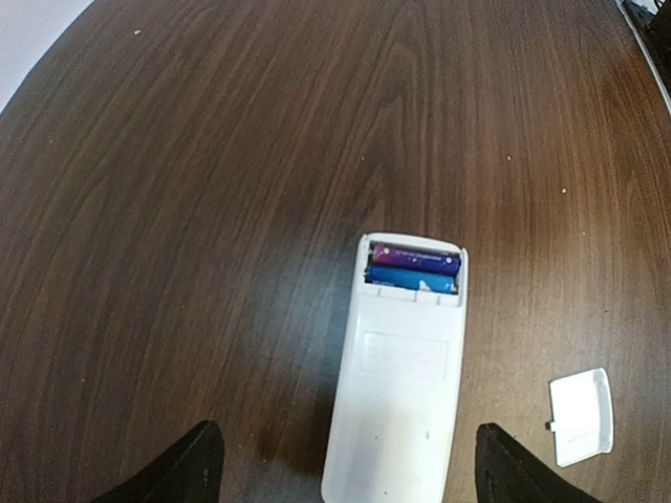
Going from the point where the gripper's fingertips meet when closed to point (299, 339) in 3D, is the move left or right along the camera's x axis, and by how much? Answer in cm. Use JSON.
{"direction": "left", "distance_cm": 2.3}

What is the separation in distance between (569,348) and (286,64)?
26.3 cm

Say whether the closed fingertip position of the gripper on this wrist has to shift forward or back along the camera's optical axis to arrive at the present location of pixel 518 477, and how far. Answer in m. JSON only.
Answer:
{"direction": "back", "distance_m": 0.029}

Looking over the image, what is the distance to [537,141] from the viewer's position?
207 mm

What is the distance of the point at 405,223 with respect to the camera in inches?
7.37

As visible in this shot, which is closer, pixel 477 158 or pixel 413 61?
pixel 477 158

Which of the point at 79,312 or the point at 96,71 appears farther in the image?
the point at 96,71

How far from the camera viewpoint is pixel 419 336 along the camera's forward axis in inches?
5.95

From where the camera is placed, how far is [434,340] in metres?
0.151

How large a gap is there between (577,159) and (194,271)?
0.840 ft

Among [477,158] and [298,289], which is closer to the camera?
[298,289]

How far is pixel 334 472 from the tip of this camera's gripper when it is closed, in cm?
5.4

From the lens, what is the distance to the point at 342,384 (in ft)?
0.479

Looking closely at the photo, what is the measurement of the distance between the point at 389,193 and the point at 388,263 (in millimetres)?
47

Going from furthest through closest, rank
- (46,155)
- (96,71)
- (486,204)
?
(96,71) → (46,155) → (486,204)

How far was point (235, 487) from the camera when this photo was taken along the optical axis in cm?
14.4

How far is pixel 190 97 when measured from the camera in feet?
0.729

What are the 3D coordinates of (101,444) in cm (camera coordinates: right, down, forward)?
(-13.7, 10.3, 14.8)

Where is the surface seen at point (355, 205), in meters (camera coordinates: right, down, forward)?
(0.006, -0.031, 0.191)

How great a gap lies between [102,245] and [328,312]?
149 millimetres

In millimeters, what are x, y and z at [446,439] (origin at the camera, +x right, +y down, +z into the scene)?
(44, 77, 136)

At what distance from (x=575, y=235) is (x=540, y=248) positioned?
0.099ft

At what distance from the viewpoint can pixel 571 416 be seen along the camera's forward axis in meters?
0.150

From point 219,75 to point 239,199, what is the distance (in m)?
0.115

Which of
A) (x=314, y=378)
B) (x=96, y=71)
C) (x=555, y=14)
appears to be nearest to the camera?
(x=314, y=378)

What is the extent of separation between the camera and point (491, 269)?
0.585 feet

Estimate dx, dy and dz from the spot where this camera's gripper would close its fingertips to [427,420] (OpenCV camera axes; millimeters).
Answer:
(34, 15, 45)
